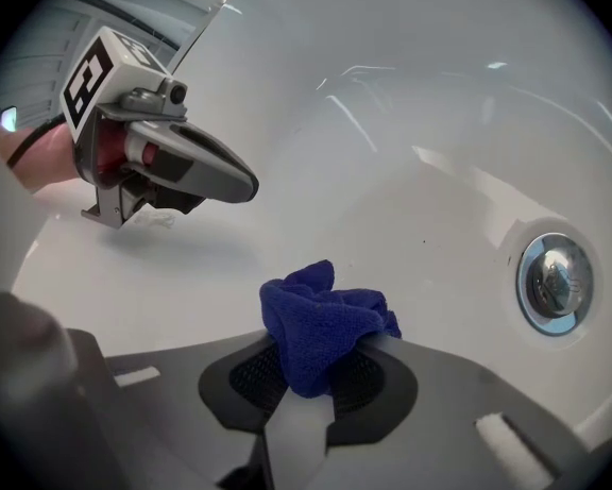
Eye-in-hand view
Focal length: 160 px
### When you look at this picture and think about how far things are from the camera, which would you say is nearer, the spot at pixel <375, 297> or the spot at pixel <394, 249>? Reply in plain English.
The spot at pixel <375, 297> sits closer.

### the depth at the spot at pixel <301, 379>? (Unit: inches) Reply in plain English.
It's 3.0 in away.

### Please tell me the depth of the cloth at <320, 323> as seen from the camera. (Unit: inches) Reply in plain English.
Depth: 3.0 in.

